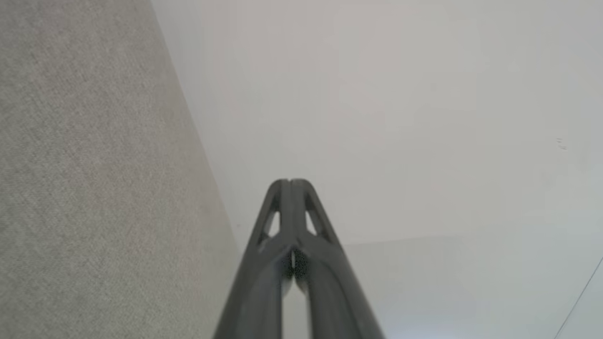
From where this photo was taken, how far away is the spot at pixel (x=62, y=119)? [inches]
approximately 8.0 inches
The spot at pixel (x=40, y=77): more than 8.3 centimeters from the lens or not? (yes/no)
yes
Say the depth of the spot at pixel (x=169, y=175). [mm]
approximately 345 millimeters
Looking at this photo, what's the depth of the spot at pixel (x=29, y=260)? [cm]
approximately 17.6 centimeters
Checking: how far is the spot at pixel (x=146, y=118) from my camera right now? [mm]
approximately 306 millimeters
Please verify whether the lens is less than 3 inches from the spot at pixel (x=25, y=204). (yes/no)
no
